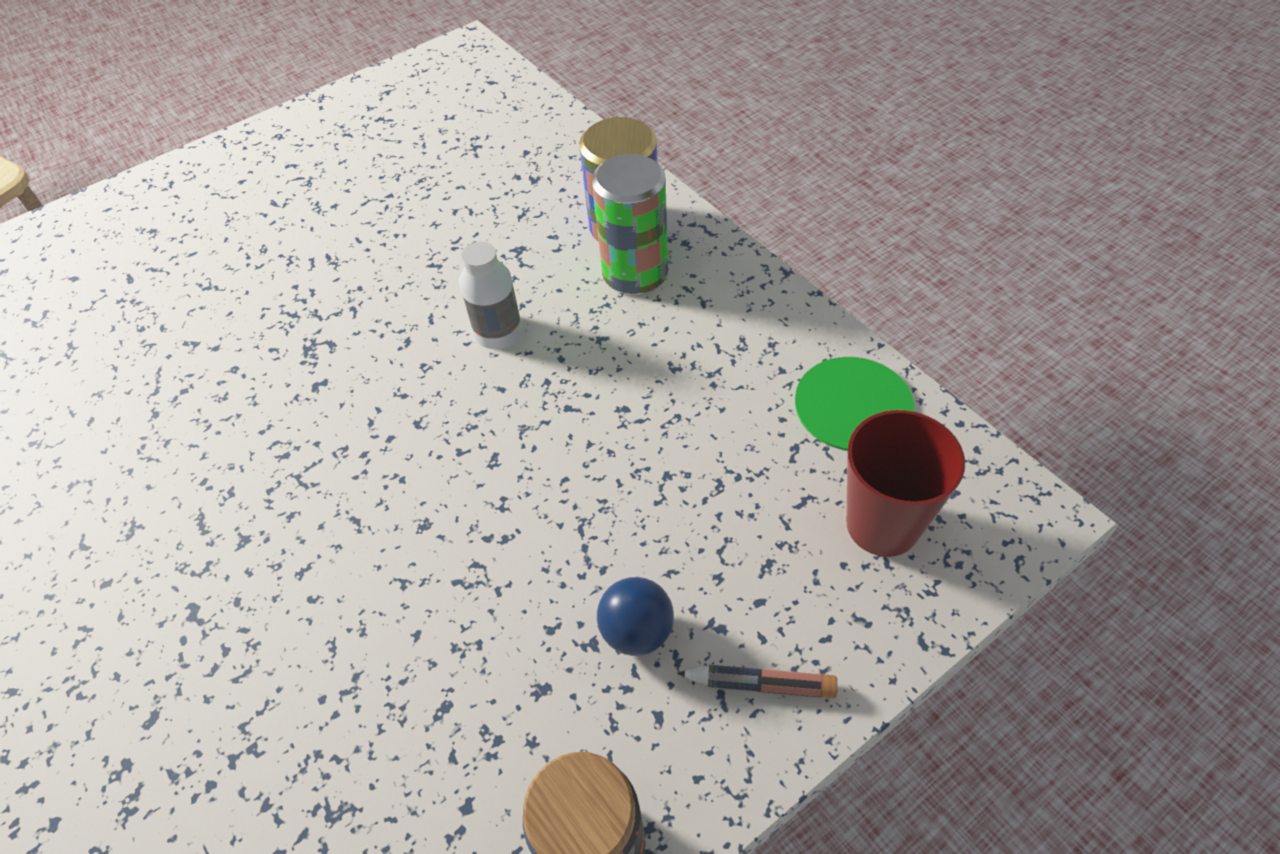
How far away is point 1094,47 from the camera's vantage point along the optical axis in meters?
2.555

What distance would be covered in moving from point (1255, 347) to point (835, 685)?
1.733 meters

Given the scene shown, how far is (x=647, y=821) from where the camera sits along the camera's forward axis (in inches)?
24.07

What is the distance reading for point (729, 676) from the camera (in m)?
0.651

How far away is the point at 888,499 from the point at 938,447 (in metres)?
0.076

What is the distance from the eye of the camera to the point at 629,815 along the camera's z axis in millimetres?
520

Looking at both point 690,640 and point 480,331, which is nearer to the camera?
point 690,640

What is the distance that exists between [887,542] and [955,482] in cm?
7.9

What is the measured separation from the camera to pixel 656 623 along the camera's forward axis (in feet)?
2.114

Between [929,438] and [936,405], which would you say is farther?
[936,405]

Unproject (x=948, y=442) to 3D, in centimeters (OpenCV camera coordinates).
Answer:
(22.5, 1.1, 66.9)

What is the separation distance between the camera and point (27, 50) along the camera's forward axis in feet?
9.170

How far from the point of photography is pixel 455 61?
1.152 m

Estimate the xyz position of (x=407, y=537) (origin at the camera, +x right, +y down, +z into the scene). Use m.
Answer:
(-0.190, 0.090, 0.749)

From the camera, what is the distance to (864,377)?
2.690 feet

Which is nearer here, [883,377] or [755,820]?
[755,820]

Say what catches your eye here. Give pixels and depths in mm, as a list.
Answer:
- can [631,223]: 821 mm
- bottle [489,297]: 810 mm

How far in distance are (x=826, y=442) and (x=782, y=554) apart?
0.115 meters
